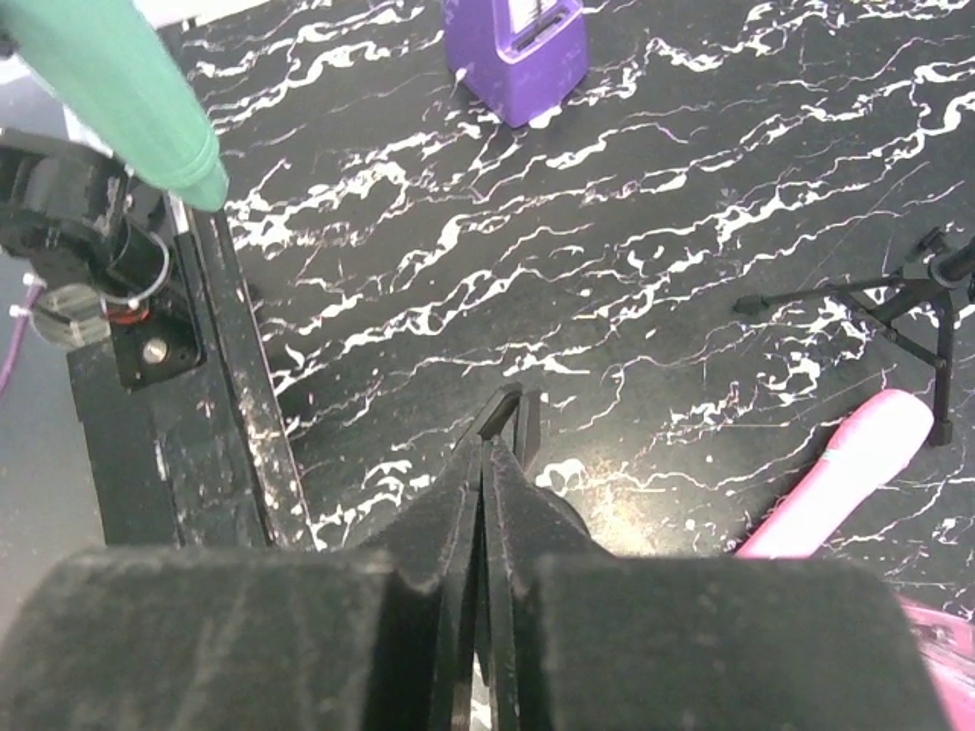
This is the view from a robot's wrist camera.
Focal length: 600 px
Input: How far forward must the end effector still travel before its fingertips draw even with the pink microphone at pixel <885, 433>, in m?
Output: ~0.14 m
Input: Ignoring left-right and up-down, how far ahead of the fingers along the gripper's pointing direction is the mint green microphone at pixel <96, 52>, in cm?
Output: ~7 cm
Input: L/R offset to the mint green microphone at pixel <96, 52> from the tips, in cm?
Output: Left 10 cm
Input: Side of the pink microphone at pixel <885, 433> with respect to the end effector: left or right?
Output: Right
